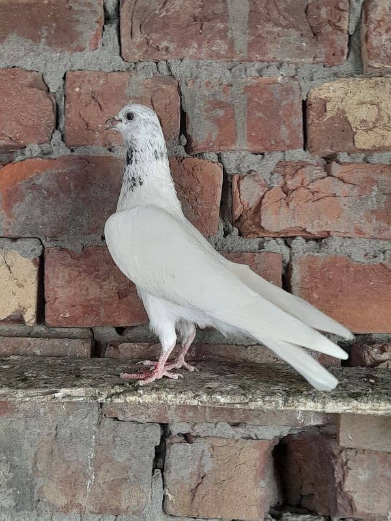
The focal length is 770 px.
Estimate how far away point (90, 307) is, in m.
0.806
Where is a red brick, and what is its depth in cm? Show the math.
Position in the image: (243, 115)
Opposite edges: (187, 115), (300, 114)
Apparent size = √((300 - 187)² + (115 - 114)²) = 113 px
True size ≈ 12.0 cm
Depth = focal length × true size / apparent size = 770 × 12.0 / 113 = 81.8 cm
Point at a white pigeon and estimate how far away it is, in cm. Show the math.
Position in the image: (199, 269)
Opposite edges: (105, 124), (316, 388)
Apparent size = √((316 - 105)² + (388 - 124)²) = 338 px
True size ≈ 30.7 cm
Depth = focal length × true size / apparent size = 770 × 30.7 / 338 = 69.9 cm
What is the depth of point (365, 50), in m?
0.815
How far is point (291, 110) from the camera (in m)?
0.816
